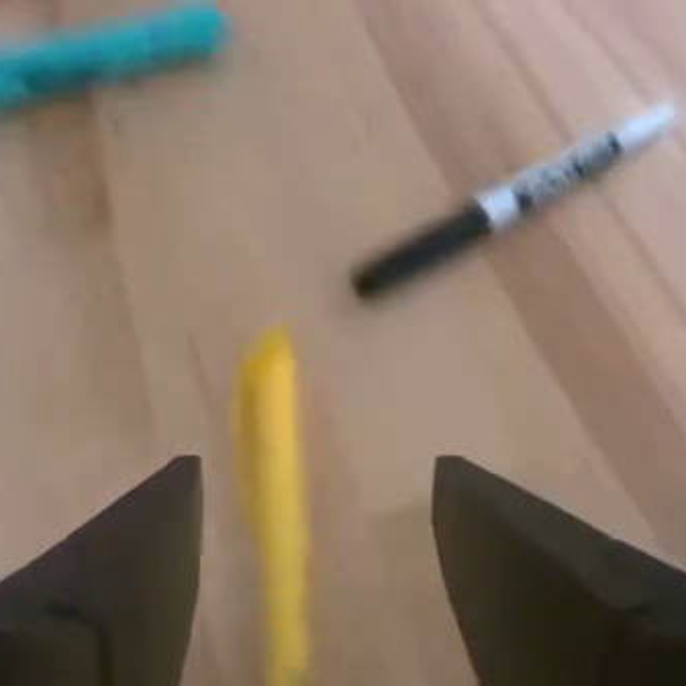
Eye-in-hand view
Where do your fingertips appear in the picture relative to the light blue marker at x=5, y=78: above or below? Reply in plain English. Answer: In the picture, the fingertips are below the light blue marker at x=5, y=78.
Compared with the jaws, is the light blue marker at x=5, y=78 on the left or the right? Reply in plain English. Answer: Going by the photo, left.
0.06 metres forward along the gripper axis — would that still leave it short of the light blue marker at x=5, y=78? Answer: yes
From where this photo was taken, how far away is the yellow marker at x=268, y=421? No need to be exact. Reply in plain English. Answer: The depth is 0.18 metres.
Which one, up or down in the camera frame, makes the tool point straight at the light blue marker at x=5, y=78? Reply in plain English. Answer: Up, toward the light blue marker at x=5, y=78.
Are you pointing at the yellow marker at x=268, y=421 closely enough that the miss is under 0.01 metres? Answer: no
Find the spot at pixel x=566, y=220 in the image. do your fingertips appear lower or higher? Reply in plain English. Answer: In the image, the fingertips appear lower than the spot at pixel x=566, y=220.
